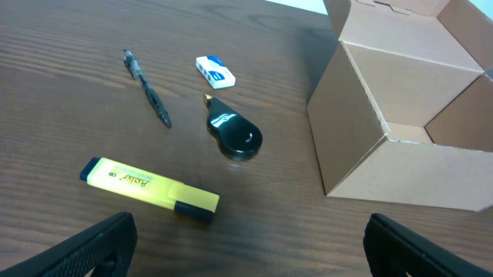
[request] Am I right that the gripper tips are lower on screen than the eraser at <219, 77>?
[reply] yes
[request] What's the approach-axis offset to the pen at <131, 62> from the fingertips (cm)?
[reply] 24.6 cm
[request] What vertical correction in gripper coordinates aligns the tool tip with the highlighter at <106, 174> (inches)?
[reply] 1.8 in down
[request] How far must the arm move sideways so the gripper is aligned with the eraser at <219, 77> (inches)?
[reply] 1.4 in left
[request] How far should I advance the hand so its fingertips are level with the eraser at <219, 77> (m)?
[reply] 0.246 m
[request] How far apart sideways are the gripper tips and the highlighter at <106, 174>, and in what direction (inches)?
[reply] 4.6 in left
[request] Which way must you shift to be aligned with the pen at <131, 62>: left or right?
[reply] left
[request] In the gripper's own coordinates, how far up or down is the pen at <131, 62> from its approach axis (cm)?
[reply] 2.2 cm up
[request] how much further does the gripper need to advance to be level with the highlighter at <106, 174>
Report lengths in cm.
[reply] 10.2 cm
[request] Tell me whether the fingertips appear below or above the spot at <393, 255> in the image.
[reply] above
